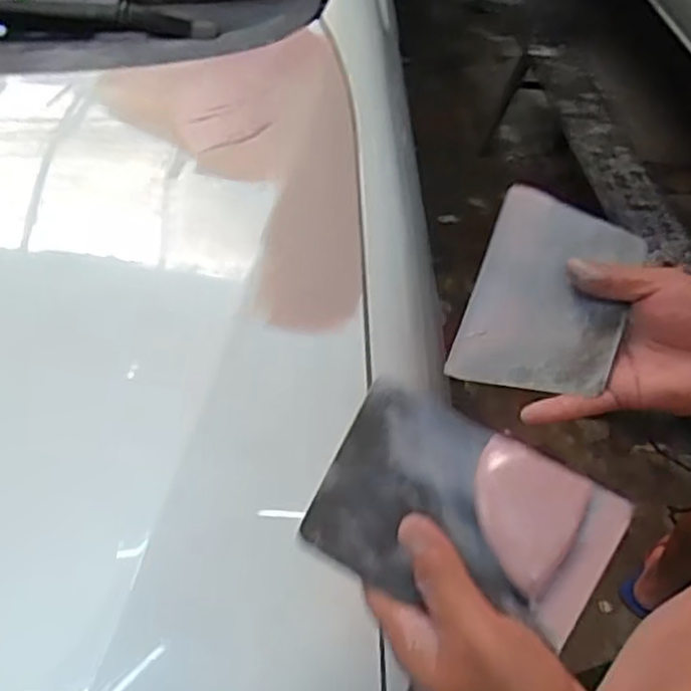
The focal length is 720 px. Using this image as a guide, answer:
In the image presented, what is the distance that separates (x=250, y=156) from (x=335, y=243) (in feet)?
0.40

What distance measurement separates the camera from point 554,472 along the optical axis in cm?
36.0

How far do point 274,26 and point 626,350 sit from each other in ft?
1.84

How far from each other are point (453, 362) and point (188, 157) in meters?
0.33

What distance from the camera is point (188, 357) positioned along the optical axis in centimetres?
80.7

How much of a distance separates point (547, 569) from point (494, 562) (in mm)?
25

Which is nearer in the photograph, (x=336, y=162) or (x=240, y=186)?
(x=240, y=186)

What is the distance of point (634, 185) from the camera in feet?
6.55

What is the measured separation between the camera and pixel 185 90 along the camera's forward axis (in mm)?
691

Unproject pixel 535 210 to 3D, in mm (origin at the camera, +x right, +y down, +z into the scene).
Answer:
(132, -94, 498)

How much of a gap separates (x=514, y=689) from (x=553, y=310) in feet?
0.86

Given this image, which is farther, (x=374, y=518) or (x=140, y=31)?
(x=140, y=31)

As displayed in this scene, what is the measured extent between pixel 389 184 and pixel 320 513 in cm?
101.2

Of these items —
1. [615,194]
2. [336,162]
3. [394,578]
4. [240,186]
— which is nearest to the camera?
[394,578]

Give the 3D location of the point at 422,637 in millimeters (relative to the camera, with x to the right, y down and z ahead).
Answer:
(33, 127, 312)

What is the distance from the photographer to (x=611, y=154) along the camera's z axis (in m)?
2.27

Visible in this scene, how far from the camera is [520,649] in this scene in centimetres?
29.1

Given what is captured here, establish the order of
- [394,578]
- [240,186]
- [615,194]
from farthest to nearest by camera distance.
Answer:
[615,194] → [240,186] → [394,578]

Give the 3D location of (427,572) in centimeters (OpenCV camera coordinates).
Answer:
(3.6, 10.0, 31.4)

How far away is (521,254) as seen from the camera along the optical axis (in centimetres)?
49.4

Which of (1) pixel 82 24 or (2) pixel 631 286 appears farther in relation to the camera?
(1) pixel 82 24

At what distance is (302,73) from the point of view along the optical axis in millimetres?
764

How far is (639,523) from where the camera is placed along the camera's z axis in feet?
5.56
